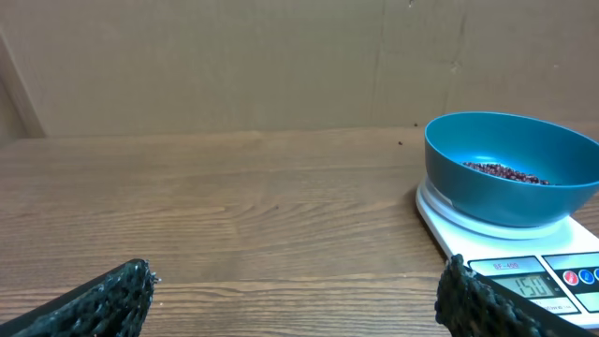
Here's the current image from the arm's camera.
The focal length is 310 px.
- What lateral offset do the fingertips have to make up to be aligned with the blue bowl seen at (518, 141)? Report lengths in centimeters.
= right 27.1
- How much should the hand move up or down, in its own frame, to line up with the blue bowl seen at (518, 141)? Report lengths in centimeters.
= down 6.1
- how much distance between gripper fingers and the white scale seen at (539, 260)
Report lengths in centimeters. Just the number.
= 29.7
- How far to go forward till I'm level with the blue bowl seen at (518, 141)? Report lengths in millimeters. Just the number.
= 281
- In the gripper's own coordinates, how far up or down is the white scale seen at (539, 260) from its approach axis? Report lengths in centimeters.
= down 12.9
